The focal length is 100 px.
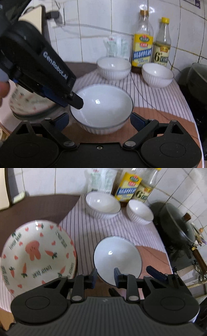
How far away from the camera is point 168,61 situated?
0.410 metres

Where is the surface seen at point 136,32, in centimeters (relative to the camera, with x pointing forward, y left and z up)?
(33.8, -12.4, 19.2)

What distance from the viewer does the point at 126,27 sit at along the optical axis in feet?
1.261

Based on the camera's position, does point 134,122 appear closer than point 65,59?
Yes

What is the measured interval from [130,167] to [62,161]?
1.34 inches

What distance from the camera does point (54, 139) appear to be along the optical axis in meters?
0.058

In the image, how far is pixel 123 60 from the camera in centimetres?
38.0

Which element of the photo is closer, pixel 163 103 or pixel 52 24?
pixel 163 103

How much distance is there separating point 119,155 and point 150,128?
1.56 inches

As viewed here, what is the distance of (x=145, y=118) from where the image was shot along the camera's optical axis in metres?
0.224

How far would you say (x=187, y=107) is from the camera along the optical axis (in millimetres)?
241

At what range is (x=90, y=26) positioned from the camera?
1.369 ft

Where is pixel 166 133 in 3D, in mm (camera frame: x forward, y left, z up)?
(61, -48, -36)

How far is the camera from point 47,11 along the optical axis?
1.287 feet

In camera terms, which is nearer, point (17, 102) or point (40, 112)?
point (40, 112)

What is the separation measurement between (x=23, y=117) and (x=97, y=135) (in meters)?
0.166

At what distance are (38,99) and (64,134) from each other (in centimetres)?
12.9

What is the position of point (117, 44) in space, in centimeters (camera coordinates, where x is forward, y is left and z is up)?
(41.1, -5.8, 16.7)

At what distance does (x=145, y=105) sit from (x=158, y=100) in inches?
2.22

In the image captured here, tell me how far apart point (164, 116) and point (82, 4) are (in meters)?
0.523

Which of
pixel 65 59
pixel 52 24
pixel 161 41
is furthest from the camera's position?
pixel 65 59

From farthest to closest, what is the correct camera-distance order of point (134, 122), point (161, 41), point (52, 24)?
point (52, 24)
point (161, 41)
point (134, 122)

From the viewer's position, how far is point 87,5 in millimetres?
359
